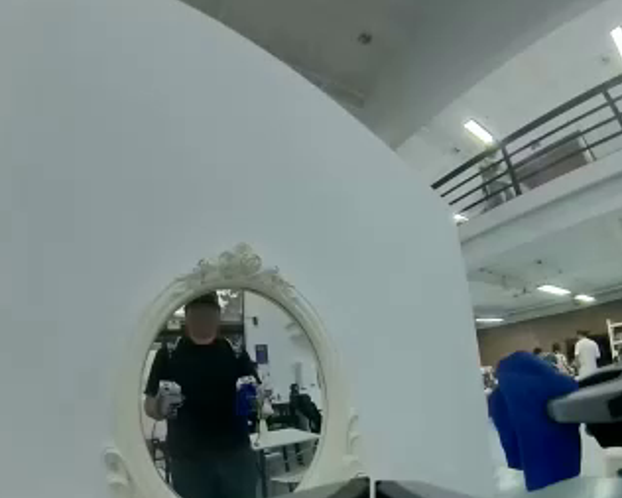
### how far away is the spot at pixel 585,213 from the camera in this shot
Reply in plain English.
Roughly 2.121 m.

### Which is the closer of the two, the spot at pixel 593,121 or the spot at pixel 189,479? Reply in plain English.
It's the spot at pixel 189,479.

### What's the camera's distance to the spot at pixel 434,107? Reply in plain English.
Looks like 4.184 m.

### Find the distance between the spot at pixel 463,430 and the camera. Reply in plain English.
0.908 m from the camera.

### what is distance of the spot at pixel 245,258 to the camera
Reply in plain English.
I'd estimate 0.740 m.

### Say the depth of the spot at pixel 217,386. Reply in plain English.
Approximately 0.667 m.

